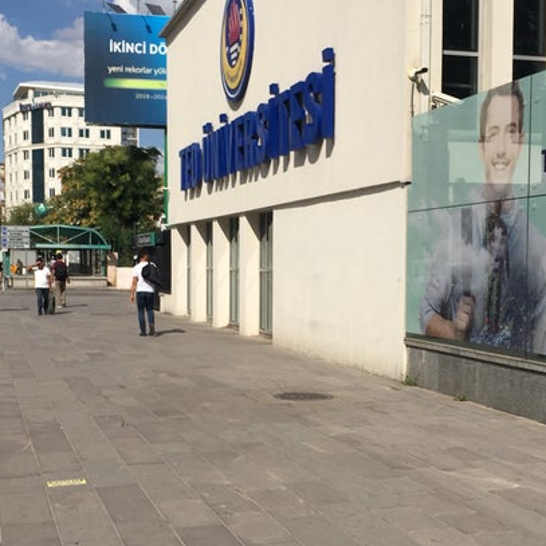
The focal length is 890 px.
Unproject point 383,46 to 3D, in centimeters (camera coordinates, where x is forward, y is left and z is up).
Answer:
(1223, -147, 304)

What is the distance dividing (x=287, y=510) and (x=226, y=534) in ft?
2.12

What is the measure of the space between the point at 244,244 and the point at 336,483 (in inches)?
531

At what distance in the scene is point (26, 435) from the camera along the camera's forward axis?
313 inches

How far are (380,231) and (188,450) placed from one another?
586 centimetres

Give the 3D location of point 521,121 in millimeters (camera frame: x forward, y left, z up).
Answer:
(9257, -2516, 1533)

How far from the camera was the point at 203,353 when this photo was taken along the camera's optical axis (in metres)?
15.1

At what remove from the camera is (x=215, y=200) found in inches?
854

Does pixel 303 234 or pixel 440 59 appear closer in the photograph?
pixel 440 59

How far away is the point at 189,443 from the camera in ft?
25.2

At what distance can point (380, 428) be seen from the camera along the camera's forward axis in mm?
8507

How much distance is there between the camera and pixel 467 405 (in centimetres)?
989

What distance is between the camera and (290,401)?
1005 centimetres

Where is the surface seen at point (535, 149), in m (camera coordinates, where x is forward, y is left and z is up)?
(8.98, -2.59, 1.21)

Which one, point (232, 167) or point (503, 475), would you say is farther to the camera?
point (232, 167)

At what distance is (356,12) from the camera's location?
516 inches

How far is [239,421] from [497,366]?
2.87 meters

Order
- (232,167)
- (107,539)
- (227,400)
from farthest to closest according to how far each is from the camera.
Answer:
1. (232,167)
2. (227,400)
3. (107,539)

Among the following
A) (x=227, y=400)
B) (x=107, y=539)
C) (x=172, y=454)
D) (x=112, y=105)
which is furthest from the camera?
(x=112, y=105)

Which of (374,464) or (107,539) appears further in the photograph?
(374,464)

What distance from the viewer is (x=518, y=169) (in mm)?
9294

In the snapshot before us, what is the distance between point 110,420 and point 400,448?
114 inches

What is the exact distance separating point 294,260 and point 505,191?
6.79m
